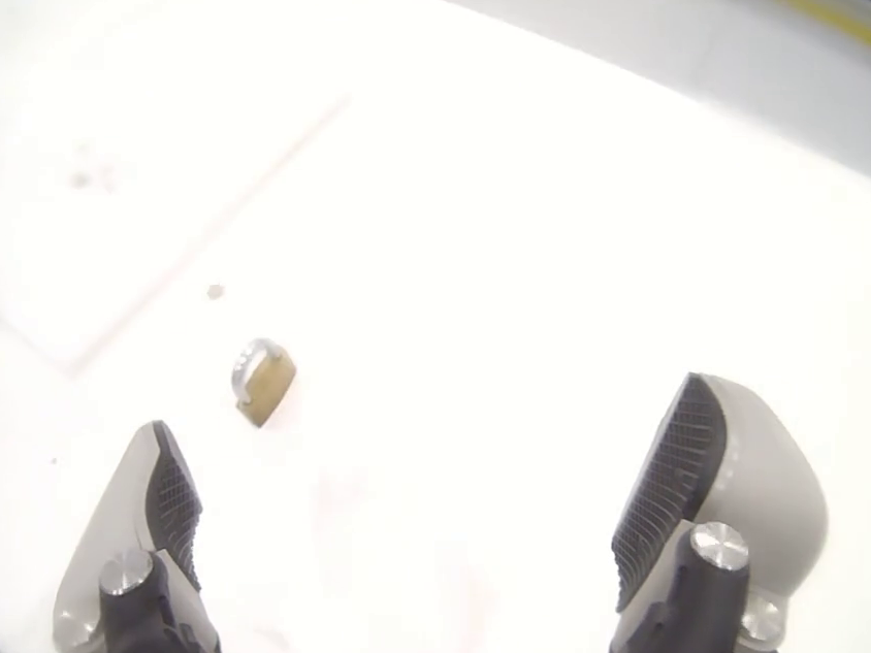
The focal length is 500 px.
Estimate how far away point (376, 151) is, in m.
0.380
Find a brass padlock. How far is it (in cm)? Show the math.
Position in the image: (262, 372)
Edge pixels: (238, 410), (281, 346)
Size in pixels = √((281 − 238)² + (410 − 346)²) = 77 px
True size ≈ 4.4 cm
Distance from the camera = focal length × true size / size in pixels = 500 × 4.4 / 77 = 28.6 cm
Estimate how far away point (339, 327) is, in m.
0.330
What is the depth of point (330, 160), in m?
0.374
